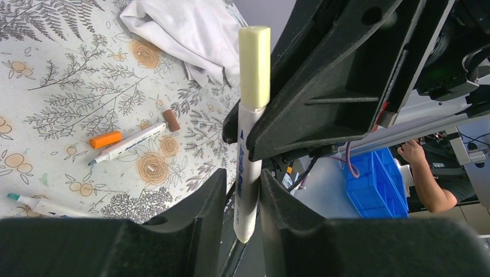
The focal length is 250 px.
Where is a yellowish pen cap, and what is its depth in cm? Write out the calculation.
Pixel: (254, 34)
Edge pixels: (254, 26), (254, 108)
Span in pixels = 108 − 26 = 82 px
True span ≈ 3.1 cm
Depth = focal length × true span / span in pixels = 250 × 3.1 / 82 = 9.5 cm
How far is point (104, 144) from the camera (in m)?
0.267
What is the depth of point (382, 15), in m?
0.105
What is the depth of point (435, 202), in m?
1.212
